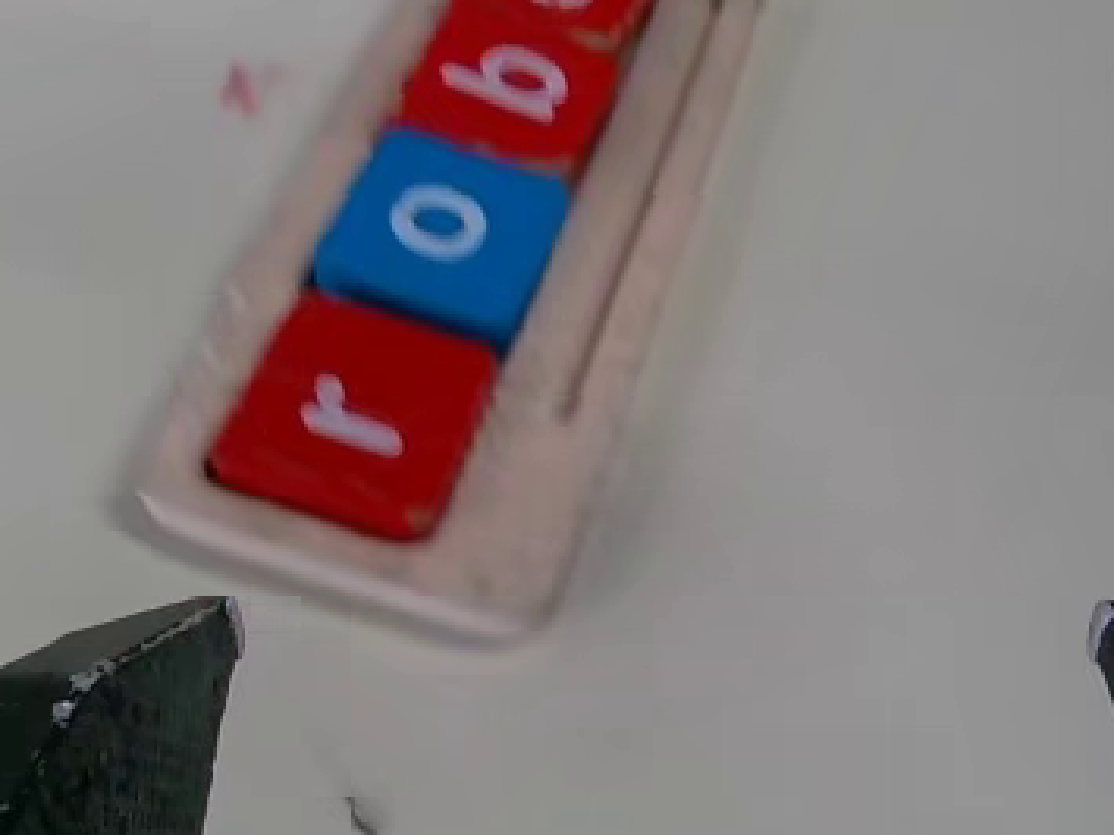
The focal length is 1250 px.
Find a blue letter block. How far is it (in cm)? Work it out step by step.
Position in the image: (444, 233)
Edges: (345, 201), (543, 271)
Size in the image = √((543 - 345)² + (271 - 201)²) = 210 px
Real size ≈ 3.1 cm
Distance from the camera = focal length × real size / size in the image = 1250 × 3.1 / 210 = 18.5 cm
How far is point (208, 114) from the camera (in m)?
0.20
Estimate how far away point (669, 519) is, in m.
0.17
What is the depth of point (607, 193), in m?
0.20
